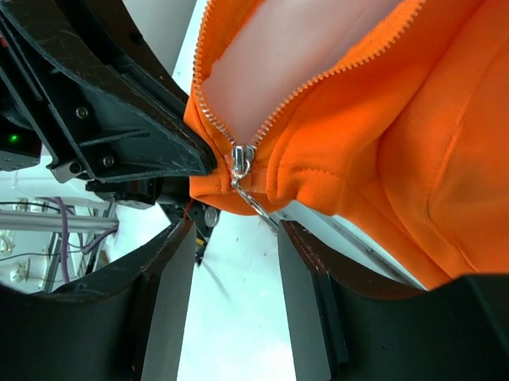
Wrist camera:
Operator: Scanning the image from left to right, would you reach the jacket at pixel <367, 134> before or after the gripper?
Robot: after
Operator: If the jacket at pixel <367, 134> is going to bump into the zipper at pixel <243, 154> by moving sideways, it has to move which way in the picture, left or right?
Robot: left
